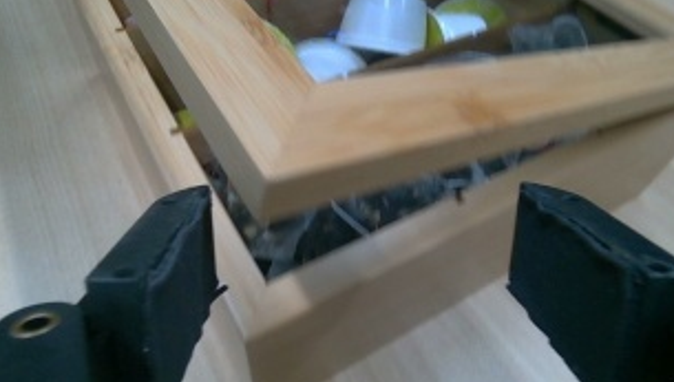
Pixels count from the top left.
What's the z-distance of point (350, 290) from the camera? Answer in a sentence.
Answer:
I'd estimate 135 mm.
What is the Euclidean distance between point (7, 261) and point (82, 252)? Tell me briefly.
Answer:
Just about 32 mm.
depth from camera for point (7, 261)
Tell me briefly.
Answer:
Estimated at 208 mm.
